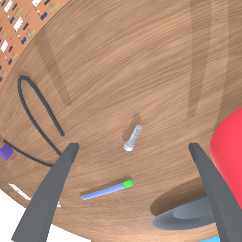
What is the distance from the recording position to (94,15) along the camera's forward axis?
0.264 feet

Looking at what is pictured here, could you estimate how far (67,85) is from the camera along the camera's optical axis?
0.12 metres

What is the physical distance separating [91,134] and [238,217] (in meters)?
0.14

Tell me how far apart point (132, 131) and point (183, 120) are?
4.9cm

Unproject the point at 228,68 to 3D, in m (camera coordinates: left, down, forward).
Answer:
(-0.089, -0.044, 0.085)

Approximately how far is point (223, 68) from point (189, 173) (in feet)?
0.44

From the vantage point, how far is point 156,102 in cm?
11.2

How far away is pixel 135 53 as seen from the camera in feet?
0.31

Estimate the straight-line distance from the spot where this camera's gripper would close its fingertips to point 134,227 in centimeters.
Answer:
35.2

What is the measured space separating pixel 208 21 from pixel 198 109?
0.250 feet

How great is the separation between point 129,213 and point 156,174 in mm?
157

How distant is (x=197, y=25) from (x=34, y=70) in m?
0.14

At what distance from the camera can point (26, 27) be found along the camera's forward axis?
83.3cm

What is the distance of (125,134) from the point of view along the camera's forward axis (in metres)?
0.14

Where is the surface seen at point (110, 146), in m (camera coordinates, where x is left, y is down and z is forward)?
(0.012, 0.028, 0.147)

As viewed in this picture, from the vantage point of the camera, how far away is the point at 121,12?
7.8cm

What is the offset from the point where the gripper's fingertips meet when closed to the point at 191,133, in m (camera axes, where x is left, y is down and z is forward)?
(-0.059, -0.010, 0.006)

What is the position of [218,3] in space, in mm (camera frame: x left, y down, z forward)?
(-72, -90, 58)

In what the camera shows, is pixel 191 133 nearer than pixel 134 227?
Yes

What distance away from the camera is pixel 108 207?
0.794 feet

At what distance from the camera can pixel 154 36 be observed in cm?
8.5
